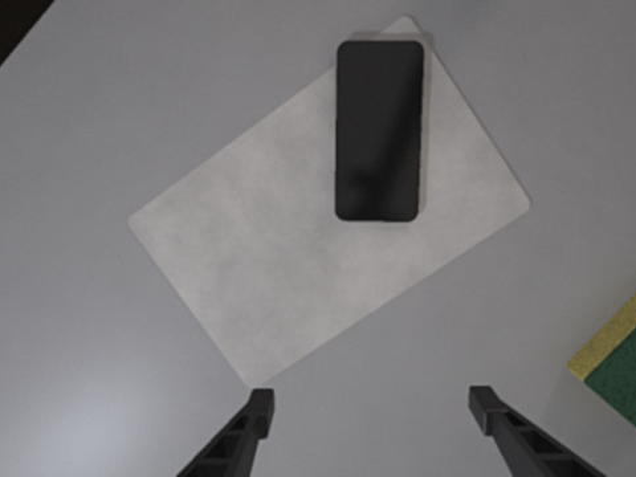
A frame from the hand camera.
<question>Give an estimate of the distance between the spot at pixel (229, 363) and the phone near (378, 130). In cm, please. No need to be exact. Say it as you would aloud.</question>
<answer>twenty-six centimetres</answer>
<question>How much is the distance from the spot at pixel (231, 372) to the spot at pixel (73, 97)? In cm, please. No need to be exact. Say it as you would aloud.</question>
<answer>twenty-nine centimetres</answer>
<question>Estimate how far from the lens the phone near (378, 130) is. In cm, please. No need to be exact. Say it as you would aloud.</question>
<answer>thirty-nine centimetres</answer>
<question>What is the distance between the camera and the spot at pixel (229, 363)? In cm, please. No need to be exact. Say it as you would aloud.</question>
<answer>forty-four centimetres</answer>
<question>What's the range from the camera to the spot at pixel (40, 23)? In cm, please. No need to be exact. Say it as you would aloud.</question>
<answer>forty-two centimetres</answer>
